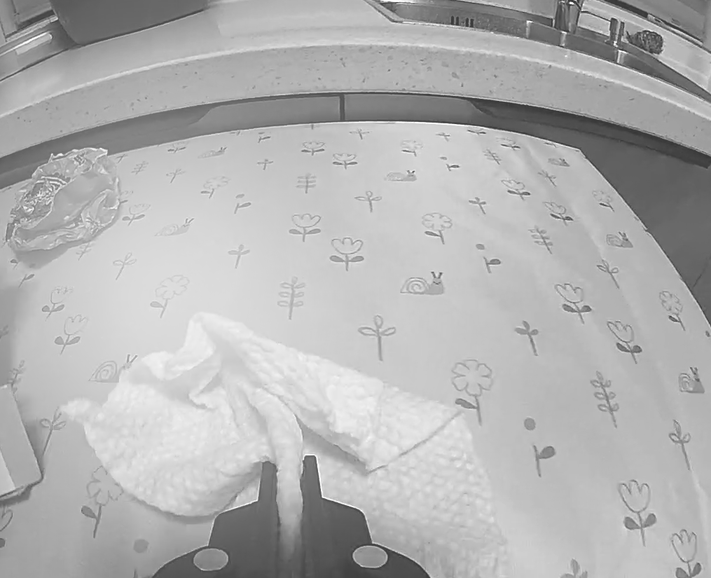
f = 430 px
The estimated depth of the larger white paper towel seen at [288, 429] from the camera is 11.7 cm.
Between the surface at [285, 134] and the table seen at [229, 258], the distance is 14.9 cm.
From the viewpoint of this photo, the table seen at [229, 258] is 20.3 cm away.
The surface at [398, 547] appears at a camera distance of 10.5 cm.
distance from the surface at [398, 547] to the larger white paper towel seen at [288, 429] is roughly 4.7 cm
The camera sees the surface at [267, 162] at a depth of 27.6 cm.
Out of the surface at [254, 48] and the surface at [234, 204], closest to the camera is the surface at [234, 204].
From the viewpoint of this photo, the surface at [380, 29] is 33.4 cm away.
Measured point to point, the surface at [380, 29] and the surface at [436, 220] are 22.1 cm apart.
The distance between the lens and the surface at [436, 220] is 22.7 cm.
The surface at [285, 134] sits 31.1 cm from the camera.
